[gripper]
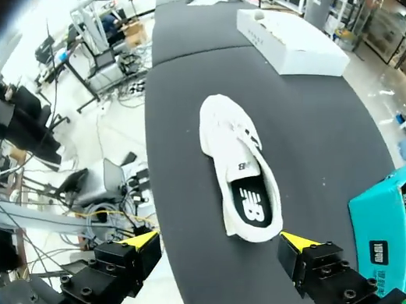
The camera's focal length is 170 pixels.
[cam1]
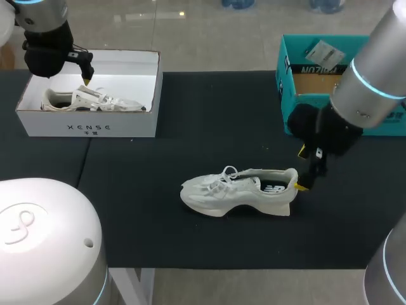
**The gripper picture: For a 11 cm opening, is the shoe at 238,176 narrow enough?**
yes

